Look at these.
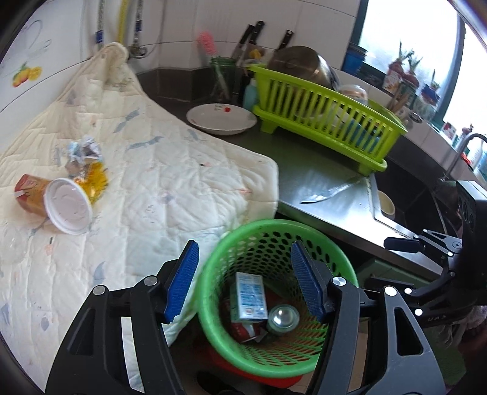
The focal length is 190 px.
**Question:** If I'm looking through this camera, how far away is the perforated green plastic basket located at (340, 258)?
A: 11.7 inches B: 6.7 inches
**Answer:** A

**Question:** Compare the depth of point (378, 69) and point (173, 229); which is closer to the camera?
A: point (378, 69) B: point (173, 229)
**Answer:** B

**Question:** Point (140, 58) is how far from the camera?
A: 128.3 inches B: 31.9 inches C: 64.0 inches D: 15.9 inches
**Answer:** D

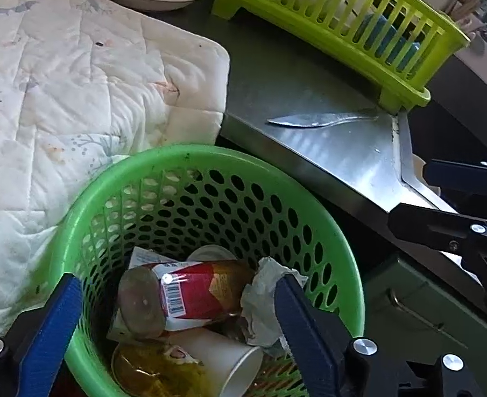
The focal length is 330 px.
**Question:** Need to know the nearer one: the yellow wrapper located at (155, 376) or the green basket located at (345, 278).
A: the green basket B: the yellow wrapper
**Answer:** B

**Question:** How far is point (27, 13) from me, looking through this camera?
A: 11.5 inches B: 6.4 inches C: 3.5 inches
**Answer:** A

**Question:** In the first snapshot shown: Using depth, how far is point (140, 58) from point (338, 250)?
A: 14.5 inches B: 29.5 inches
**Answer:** B

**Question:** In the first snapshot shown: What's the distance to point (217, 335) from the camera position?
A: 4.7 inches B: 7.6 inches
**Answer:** B

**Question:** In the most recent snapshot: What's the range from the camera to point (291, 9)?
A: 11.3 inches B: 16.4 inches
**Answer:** B

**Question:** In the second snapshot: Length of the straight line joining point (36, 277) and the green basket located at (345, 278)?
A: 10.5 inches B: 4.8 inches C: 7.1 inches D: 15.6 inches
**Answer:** A

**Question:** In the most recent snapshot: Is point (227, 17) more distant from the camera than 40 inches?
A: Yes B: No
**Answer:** B

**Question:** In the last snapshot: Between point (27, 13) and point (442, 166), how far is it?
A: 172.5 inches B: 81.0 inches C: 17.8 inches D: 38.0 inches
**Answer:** C

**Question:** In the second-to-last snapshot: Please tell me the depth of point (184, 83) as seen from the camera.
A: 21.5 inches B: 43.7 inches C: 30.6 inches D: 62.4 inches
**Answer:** A

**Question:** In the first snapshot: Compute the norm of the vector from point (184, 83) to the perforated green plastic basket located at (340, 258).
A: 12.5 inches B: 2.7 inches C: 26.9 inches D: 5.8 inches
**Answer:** C

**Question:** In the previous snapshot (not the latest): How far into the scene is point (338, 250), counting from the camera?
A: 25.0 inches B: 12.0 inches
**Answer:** B

